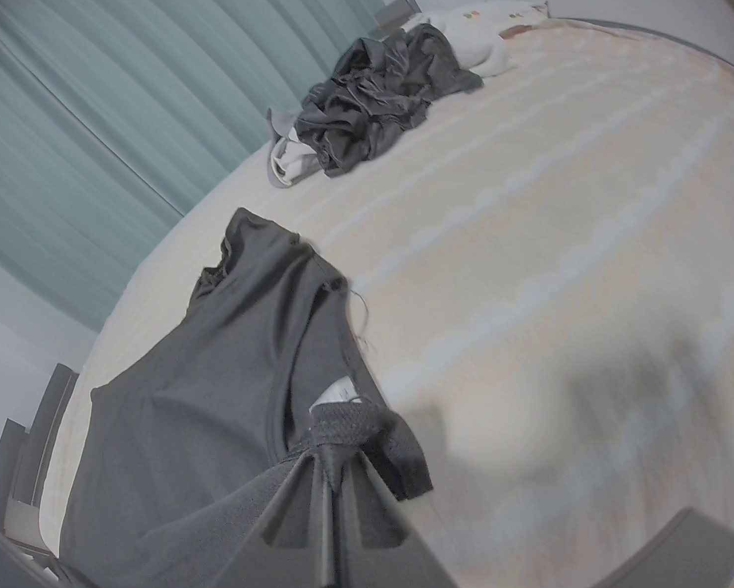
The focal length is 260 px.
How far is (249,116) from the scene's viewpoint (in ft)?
3.88

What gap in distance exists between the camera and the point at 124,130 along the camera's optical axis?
93.2 cm

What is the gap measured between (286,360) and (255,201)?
0.40 metres

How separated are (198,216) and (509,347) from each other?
1032 millimetres

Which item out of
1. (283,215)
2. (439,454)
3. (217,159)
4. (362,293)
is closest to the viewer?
(439,454)

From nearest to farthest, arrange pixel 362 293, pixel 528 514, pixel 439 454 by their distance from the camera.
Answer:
pixel 528 514
pixel 439 454
pixel 362 293

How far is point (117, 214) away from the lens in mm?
1189

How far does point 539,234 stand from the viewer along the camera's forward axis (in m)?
0.14

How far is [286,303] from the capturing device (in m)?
0.20

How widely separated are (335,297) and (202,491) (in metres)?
0.16

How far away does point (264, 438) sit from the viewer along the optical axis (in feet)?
0.43

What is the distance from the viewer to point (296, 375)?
151mm

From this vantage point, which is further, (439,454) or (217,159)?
(217,159)

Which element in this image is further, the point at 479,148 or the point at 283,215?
the point at 283,215

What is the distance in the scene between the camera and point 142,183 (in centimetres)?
116.1

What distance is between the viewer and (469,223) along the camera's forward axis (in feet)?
0.55

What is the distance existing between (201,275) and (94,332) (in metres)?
2.75

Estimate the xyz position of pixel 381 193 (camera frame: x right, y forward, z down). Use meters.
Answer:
(0.016, 0.241, -0.096)

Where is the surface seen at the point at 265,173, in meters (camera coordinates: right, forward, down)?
(-0.248, 0.588, -0.310)

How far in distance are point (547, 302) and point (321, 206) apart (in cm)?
24.5

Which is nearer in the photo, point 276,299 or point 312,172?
point 276,299

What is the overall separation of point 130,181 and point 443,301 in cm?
191.3

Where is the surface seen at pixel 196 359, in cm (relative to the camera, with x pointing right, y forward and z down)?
(-16.7, 21.4, 6.3)
